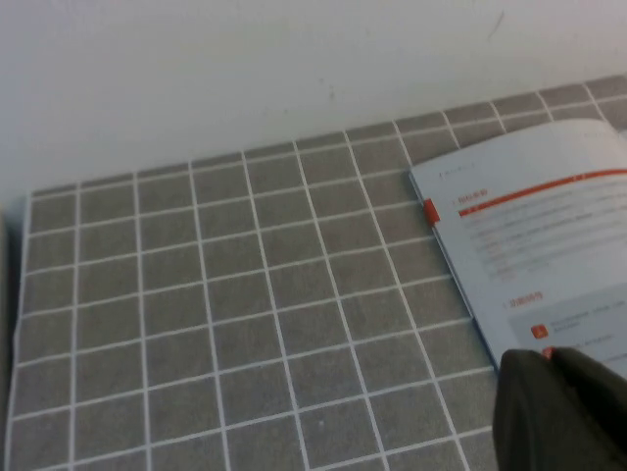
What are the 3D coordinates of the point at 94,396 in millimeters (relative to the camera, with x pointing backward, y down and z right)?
(-430, 111, -155)

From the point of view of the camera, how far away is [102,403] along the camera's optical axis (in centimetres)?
42.7

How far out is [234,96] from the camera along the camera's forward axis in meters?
0.51

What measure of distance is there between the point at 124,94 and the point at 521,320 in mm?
361

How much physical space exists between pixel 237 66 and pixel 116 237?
0.18m

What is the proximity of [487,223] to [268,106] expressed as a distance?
0.22 metres

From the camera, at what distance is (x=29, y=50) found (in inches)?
17.03

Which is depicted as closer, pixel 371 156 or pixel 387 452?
pixel 387 452

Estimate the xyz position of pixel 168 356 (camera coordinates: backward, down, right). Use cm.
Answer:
(-44.8, 8.6, -10.6)

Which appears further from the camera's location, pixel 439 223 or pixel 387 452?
pixel 439 223

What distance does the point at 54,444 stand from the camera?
0.41 meters

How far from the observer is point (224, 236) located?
1.702 ft

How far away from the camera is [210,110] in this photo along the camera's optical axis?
0.52m

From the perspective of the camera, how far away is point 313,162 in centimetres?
57.3

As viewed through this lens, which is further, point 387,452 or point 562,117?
point 562,117

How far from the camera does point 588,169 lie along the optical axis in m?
0.55

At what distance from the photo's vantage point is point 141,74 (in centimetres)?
47.0

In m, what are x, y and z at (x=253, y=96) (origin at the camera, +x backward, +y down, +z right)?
(-0.514, -0.127, -0.049)

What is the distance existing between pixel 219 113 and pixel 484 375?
308 millimetres

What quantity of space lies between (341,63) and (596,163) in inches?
10.09

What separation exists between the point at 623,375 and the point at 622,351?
0.76 inches
